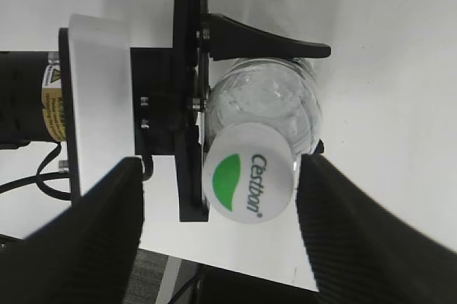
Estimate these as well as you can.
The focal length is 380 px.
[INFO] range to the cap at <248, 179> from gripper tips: 1.2 centimeters
